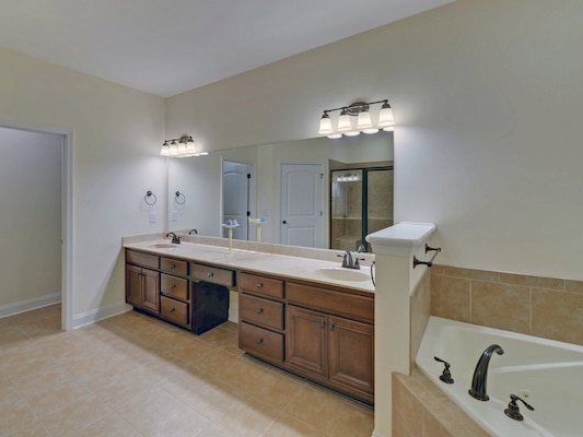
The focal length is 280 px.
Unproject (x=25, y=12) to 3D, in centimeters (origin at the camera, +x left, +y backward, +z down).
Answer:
(193, -189, -149)

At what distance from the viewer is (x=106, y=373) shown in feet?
6.93

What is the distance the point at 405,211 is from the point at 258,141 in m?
1.56

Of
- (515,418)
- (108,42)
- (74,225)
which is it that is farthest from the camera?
(74,225)

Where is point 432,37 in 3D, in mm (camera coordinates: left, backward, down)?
(-974, -2037, -1266)

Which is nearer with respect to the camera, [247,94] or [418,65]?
[418,65]

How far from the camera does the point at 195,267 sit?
8.63ft

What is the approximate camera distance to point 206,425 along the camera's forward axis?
1.66m

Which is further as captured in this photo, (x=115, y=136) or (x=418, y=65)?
(x=115, y=136)

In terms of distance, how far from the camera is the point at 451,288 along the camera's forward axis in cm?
201

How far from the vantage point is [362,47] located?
2.29 meters

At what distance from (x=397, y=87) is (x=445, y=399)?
1.99 m

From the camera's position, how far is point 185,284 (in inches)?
107

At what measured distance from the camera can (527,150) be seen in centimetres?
181

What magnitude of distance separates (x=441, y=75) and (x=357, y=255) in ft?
4.68

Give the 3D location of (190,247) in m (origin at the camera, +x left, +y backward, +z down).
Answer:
(1.20, -3.23, 0.34)

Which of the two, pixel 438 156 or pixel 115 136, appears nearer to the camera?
pixel 438 156

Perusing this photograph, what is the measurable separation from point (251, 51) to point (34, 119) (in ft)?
7.13

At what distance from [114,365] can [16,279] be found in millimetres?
2141

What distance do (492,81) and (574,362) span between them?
1670 mm

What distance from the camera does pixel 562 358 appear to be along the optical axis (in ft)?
5.41

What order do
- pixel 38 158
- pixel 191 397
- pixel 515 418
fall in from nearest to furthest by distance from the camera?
pixel 515 418 < pixel 191 397 < pixel 38 158

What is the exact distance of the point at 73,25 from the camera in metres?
2.06
